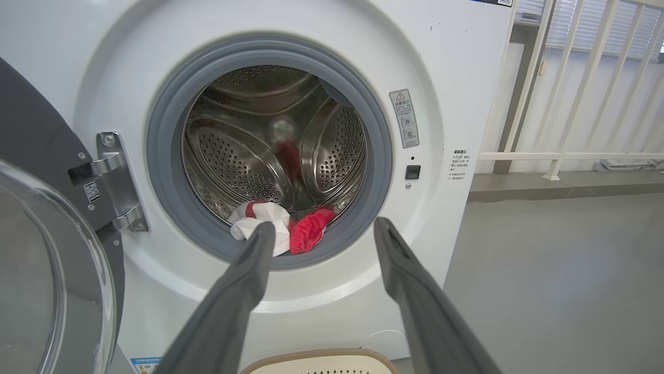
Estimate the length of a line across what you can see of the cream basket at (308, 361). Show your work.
Physical size ≈ 21.5 cm
Edge pixels: (259, 361), (389, 361)
Apparent size = 389 - 259 = 130 px
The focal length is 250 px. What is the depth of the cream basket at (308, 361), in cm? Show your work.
Depth = focal length * physical size / apparent size = 250 * 21.5 / 130 = 41.3 cm
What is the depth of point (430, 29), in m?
0.284
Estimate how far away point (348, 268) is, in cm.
42.2
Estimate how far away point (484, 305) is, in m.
0.688
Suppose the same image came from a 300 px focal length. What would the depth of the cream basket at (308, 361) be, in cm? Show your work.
Depth = focal length * physical size / apparent size = 300 * 21.5 / 130 = 49.6 cm
